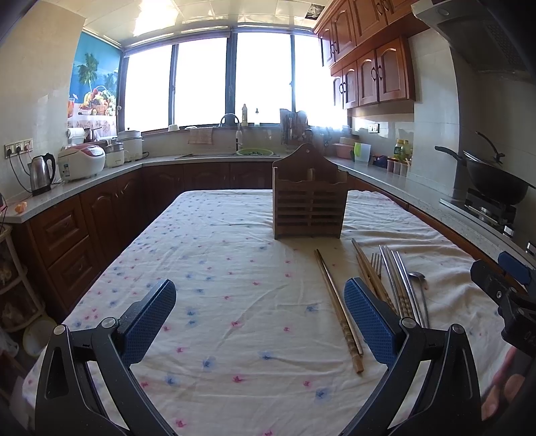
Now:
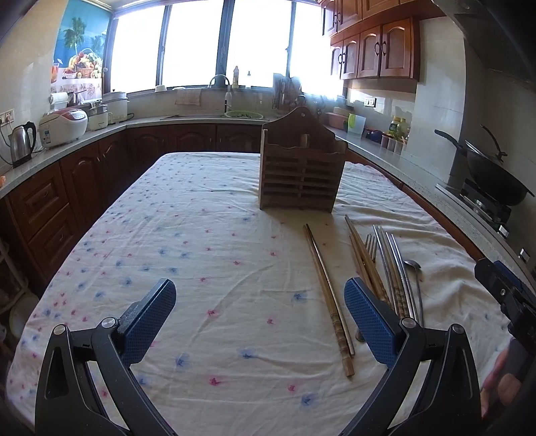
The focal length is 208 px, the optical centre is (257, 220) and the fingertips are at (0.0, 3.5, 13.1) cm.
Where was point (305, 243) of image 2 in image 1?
[315, 265]
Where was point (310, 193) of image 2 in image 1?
[319, 221]
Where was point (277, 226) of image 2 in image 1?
[290, 252]
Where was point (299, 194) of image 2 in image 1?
[309, 223]
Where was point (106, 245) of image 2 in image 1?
[136, 270]
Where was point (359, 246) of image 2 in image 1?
[365, 263]
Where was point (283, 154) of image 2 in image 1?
[293, 187]
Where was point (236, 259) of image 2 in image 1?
[255, 280]
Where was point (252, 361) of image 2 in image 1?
[271, 361]
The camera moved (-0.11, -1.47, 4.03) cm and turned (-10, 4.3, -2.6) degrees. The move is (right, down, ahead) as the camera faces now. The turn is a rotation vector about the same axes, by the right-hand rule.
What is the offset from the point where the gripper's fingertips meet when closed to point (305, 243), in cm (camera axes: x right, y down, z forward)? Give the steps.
Same point in image 1: (315, 265)
Lens distortion: too large to triangulate
Depth by eye ~ 29.6 cm
Right of the camera = (x - centre x) * depth / focal length = (305 - 257) * 29.6 / 208 = 6.8 cm
Down from the camera = (y - centre y) * depth / focal length = (243 - 220) * 29.6 / 208 = 3.3 cm
Offset = (right, down, depth) - fingertips = (6.8, 3.3, 29.6) - (0.0, 3.5, 13.1) = (6.8, -0.2, 16.5) cm
Would closing now pinch that exact spot? no
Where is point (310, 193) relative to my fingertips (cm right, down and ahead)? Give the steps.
Same point in image 1: (319, 221)
Lens distortion: small
Corrected for the turn = (319, 221) rotated by (10, -4.3, 2.6) degrees = (304, 187)
Shift in x = 304 - 310 = -6 px, too small to triangulate
Depth by eye ~ 35.9 cm
Right of the camera ~ 9.3 cm
Down from the camera ~ -4.8 cm
Offset = (right, down, depth) - fingertips = (9.3, -4.8, 35.9) - (0.0, 3.5, 13.1) = (9.3, -8.3, 22.8) cm
Would closing now pinch that exact spot? no
